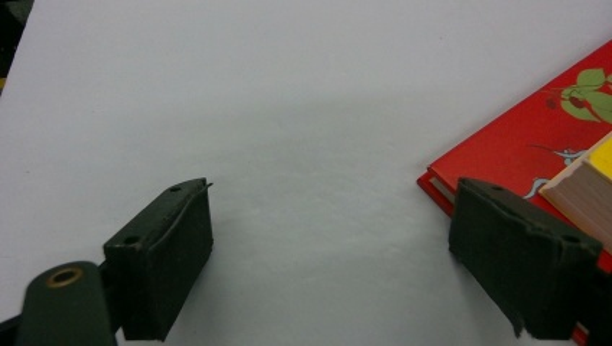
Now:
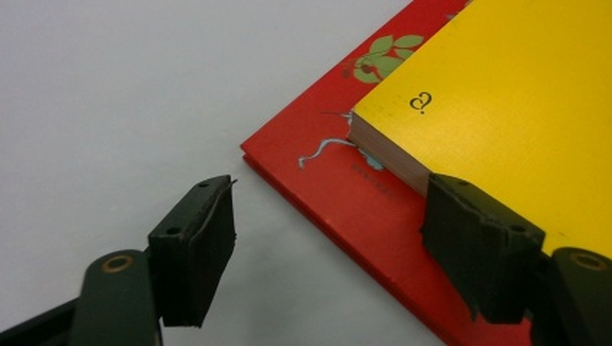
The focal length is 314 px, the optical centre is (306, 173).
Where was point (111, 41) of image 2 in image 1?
[253, 20]
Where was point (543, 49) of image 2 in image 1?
out of view
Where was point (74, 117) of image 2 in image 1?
[210, 94]
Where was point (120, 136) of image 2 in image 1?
[264, 125]
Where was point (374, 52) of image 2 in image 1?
[583, 85]
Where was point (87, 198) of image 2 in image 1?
[224, 191]
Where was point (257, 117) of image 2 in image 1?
[429, 134]
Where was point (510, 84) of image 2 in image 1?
out of view
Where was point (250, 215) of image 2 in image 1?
[431, 253]
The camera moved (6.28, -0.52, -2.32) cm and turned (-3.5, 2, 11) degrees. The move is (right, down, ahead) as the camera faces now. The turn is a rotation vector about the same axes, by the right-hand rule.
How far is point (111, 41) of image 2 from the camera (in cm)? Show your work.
Same point in image 1: (253, 20)
Lens distortion: small
With the camera's turn undone = (253, 20) rotated by (3.5, -2, -11) degrees = (209, 9)
Disparity in x = 209 − 111 = 98 px
Pixels from centre = 209 − 306 = -97 px
Depth = (focal length × move right − pixels from centre × move ahead) ÷ disparity = (314 × 6.28 − (-97) × (-2.32)) ÷ 98 = (1971.92 − 225.04) ÷ 98 = 1746.88 ÷ 98 = 17.8 cm
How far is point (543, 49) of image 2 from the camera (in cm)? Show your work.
Same point in image 1: out of view, so can't triangulate
Depth by eye ≈ 10.4 cm
